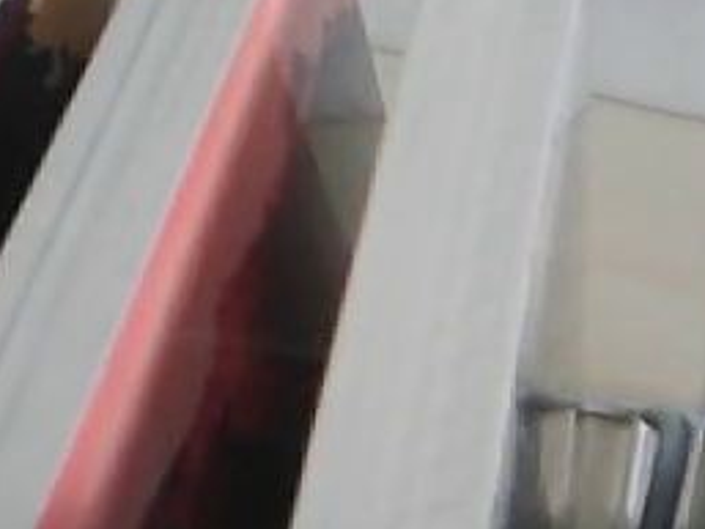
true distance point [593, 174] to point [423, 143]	0.28 m
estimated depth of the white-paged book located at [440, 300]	0.12 m
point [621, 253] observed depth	0.38 m
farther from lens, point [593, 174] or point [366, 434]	Point [593, 174]
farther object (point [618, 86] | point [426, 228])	Point [618, 86]
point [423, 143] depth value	0.13 m
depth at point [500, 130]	0.13 m
